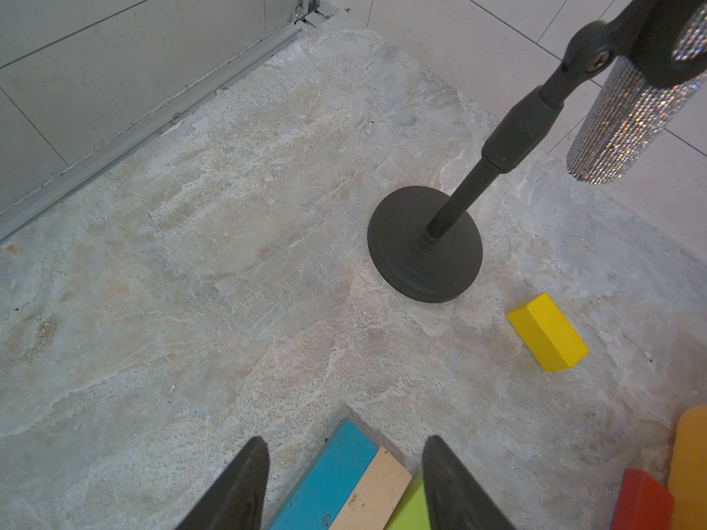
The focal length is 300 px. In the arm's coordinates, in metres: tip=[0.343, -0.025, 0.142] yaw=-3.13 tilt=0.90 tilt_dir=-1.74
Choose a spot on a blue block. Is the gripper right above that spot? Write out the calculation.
Blue block: at (313, 505)
Where the gripper would land: (306, 430)
Error right in the picture ≈ 0.005 m
Error up in the picture ≈ -0.039 m
Picture right, in the arm's axes = (cos(yaw), sin(yaw)) = (cos(-3.13), sin(-3.13)) = (-1.000, -0.012)
Picture up, in the arm's axes = (-sin(yaw), cos(yaw)) = (0.012, -1.000)
Move = error right × picture right + error up × picture up = 0.005 × (-1.000, -0.012) + (-0.039) × (0.012, -1.000) = (-0.005, 0.039) m
New position = tip + move = (0.343, -0.025) + (-0.005, 0.039) = (0.338, 0.014) m
Distance to move = √((-0.005)² + 0.039²) = 0.039 m
Lined up (within 0.02 m)? 0.039 ≥ 0.02, so no
